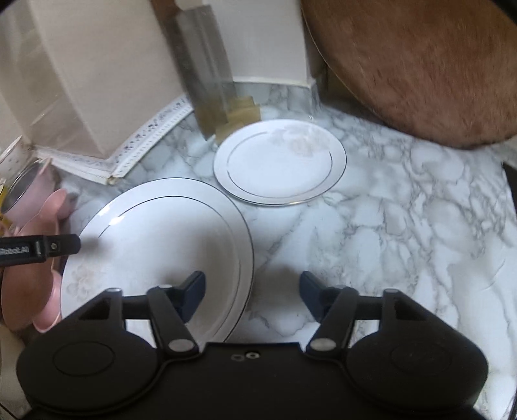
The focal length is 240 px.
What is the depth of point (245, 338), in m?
0.172
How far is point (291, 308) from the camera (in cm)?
18.2
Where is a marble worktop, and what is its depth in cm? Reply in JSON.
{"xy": [404, 226], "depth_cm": 20.7}
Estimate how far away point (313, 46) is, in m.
0.266
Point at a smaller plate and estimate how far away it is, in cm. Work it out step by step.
Position in the image: (279, 168)
Edges: (213, 162), (346, 162)
Apparent span = 346 - 213 = 133 px
Physical span ≈ 15.6 cm
Distance = focal length · physical span / apparent span = 240 · 15.6 / 133 = 28.2 cm
